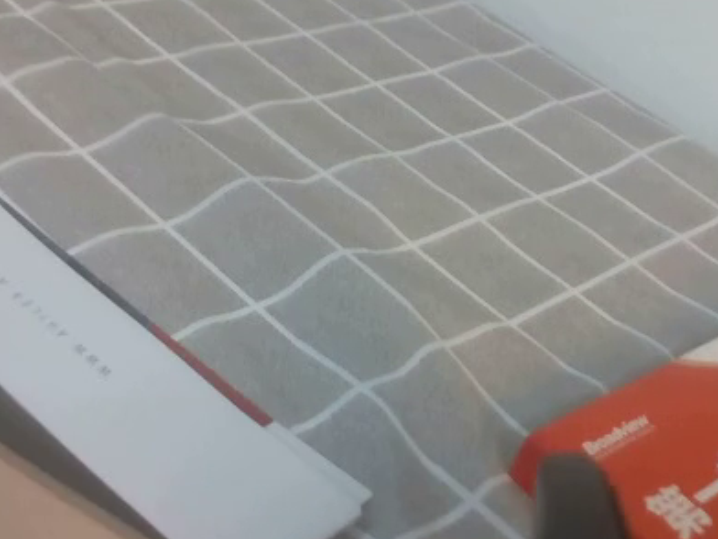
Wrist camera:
How far away does the point at (306,230) sit from the point where this was shot?
Looks like 0.381 m.
How much distance separates the camera from the point at (275,391)?
Roughly 0.312 m from the viewpoint.
Please compute the straight-line distance between the point at (508,312) and the point at (466,114).
~0.141 m
Find the real distance, not the image one, between the point at (629,314) and the point at (306,230).
Just about 0.118 m.
